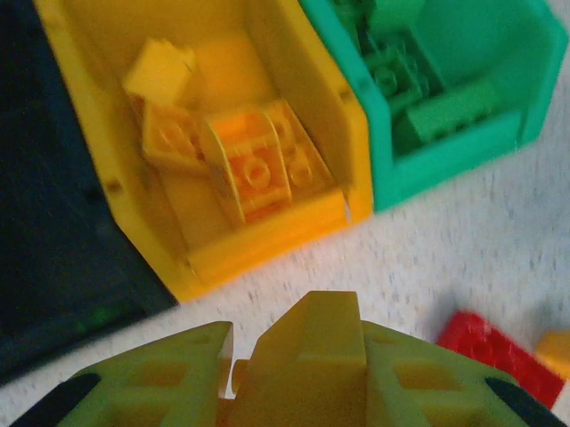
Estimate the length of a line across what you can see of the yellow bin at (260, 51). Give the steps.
Actual size ≈ 12.0 cm
Opposite edges: (93, 156), (336, 68)
Size in the image = √((336 − 93)² + (156 − 68)²) = 258 px
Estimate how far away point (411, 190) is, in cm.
20.3
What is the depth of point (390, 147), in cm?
17.5
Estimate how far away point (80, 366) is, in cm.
20.8
